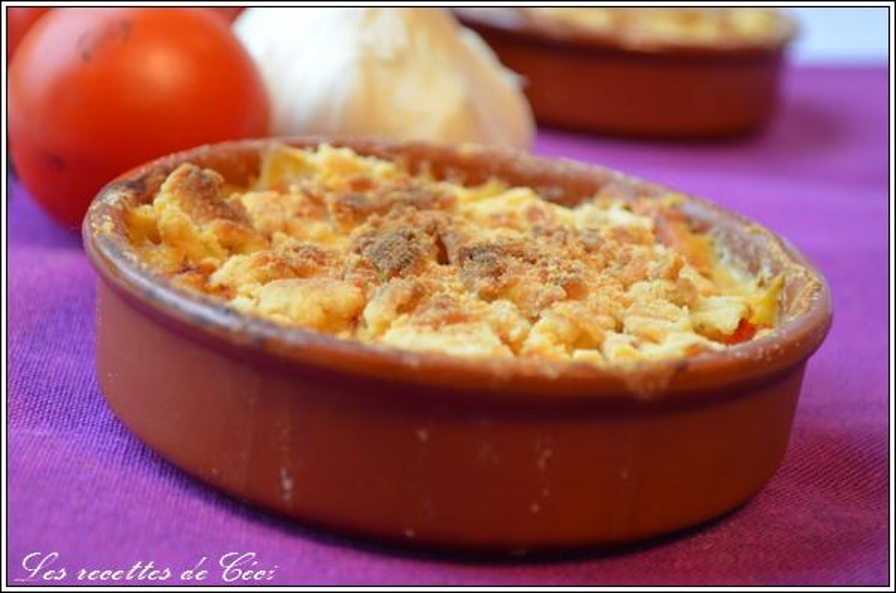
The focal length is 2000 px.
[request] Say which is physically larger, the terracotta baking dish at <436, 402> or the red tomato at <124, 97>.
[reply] the terracotta baking dish
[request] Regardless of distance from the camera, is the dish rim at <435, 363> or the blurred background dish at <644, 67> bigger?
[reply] the dish rim
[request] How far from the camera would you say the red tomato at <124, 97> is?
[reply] 51.1 cm
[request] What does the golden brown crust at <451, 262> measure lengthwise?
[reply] 14.4 cm
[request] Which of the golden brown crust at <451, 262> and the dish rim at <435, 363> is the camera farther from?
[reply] the golden brown crust
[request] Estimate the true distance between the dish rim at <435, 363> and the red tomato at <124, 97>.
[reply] 17.4 cm
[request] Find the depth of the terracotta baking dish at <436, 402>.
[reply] 37.3 cm
